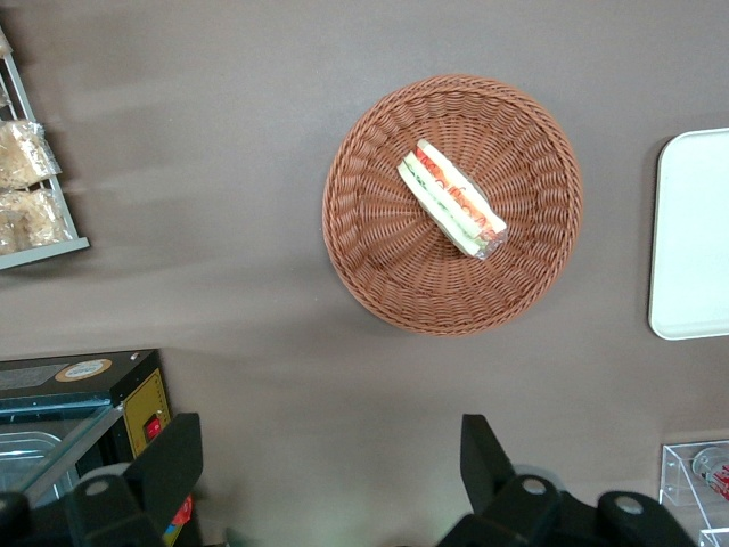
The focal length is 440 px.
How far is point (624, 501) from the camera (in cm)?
9.6
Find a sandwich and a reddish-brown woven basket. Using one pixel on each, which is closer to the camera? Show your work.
Sandwich: pixel (451, 199), depth ≈ 45.7 cm
Reddish-brown woven basket: pixel (366, 229), depth ≈ 54.8 cm
Compare the depths: 45.7 < 54.8
Answer: sandwich
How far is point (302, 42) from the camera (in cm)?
50.8
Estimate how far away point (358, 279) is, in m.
0.526
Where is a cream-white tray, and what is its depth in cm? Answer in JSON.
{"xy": [694, 234], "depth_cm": 55.9}
